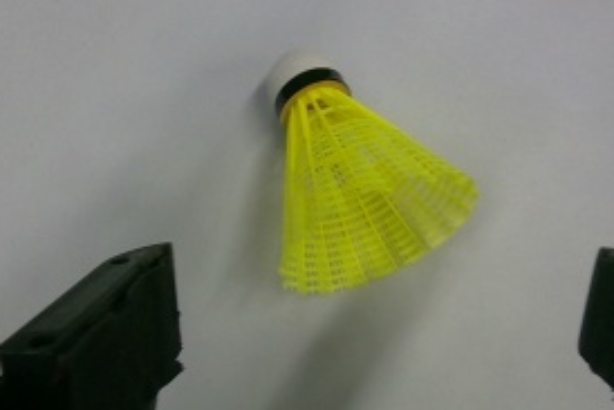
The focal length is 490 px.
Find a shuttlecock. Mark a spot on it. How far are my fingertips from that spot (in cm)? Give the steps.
Where the fingertips would meet: at (377, 285), depth ~ 11.4 cm
Shuttlecock: at (361, 187), depth ~ 16.4 cm
Forward = object depth - fingertip depth = 16.4 - 11.4 = 5.0 cm
Right of the fingertips ~ -0.1 cm
Down from the fingertips ~ -3.0 cm
Straight-line distance = sqrt(forward**2 + right**2 + down**2) = sqrt(5.0**2 + (-0.1)**2 + (-3.0)**2) = 5.8 cm
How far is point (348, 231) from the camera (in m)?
0.168
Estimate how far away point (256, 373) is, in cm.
17.0
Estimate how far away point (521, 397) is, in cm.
17.4
